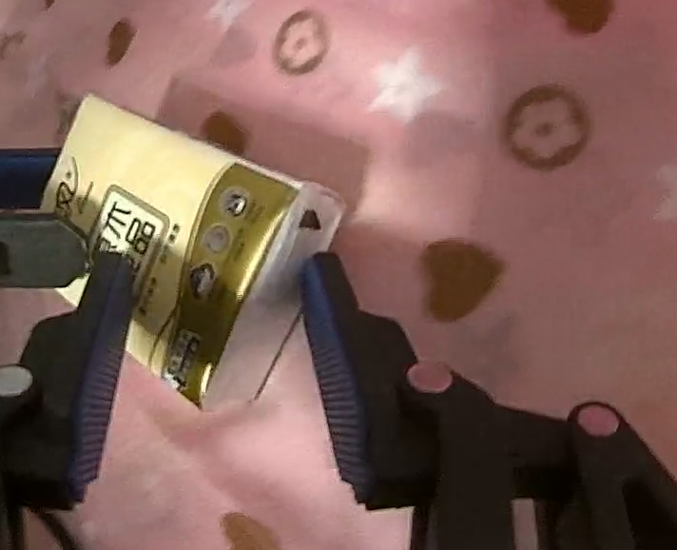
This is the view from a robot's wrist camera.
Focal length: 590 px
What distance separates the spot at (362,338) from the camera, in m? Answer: 0.095 metres.
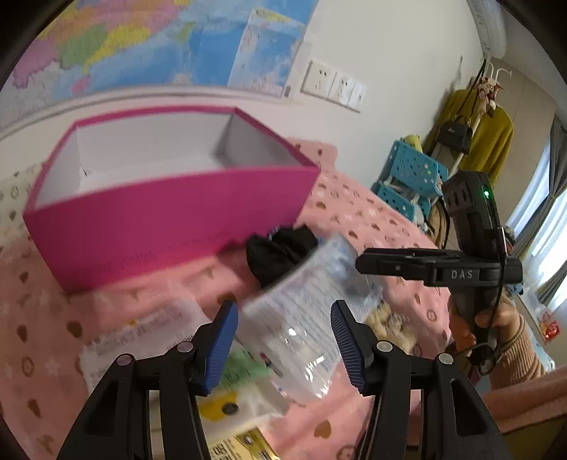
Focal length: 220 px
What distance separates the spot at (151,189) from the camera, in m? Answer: 0.147 metres.
